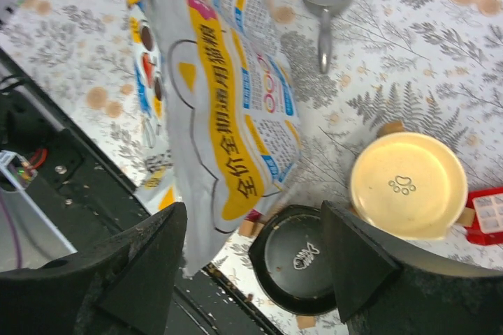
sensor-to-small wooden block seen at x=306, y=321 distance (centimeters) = 38.1
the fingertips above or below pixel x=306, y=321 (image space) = above
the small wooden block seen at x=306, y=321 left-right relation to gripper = right
